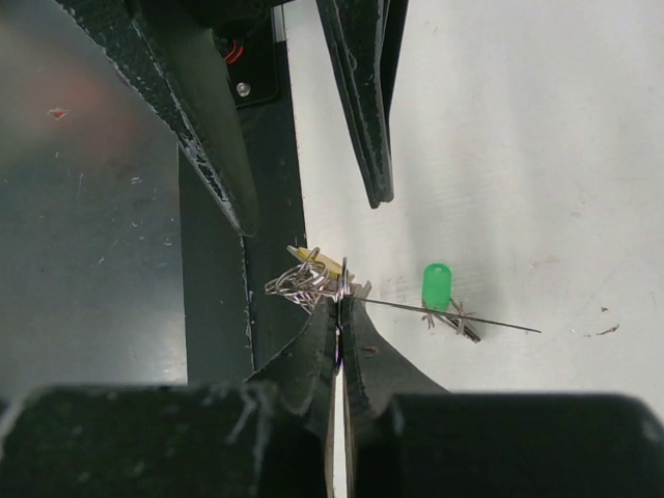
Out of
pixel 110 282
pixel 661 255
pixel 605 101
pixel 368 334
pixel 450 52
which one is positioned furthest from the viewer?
pixel 110 282

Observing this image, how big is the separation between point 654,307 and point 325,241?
26.6 cm

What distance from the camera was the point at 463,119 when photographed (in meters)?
0.39

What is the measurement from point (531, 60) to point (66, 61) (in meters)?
0.51

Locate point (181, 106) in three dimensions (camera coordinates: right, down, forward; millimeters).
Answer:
(-41, -39, 122)

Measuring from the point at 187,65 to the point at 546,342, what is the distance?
1.066ft

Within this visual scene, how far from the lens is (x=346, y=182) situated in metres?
0.41

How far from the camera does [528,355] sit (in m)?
0.34

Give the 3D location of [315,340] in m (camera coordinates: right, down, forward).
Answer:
(-0.004, 0.021, 0.102)

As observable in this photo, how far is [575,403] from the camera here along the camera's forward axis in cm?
3.2

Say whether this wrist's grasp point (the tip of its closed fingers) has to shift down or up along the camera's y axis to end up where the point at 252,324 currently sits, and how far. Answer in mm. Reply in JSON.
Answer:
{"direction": "down", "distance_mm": 50}

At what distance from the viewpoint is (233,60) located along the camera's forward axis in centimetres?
46.1

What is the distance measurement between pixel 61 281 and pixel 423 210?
0.38 meters

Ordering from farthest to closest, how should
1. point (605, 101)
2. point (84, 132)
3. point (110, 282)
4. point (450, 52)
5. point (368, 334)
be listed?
point (84, 132), point (110, 282), point (450, 52), point (605, 101), point (368, 334)

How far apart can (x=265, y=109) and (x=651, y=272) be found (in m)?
0.37

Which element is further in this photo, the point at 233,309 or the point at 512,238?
the point at 233,309

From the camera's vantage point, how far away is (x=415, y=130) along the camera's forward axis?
403 millimetres

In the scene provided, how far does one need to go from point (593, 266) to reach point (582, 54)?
0.18 m

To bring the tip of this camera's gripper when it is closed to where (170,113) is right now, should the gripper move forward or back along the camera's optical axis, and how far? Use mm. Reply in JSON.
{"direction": "back", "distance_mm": 27}

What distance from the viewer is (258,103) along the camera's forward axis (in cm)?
44.7

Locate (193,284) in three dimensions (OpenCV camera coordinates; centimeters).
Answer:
(-13.3, 3.4, 43.3)

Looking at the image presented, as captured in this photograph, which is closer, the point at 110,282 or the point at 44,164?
the point at 110,282

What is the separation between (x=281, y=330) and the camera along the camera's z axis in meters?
0.40

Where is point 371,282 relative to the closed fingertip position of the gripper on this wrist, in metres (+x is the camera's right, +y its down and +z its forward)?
(0.032, 0.010, 0.239)

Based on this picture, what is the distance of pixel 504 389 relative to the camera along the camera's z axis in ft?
1.13

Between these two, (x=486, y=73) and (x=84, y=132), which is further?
(x=84, y=132)

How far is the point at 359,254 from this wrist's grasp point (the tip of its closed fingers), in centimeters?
24.8
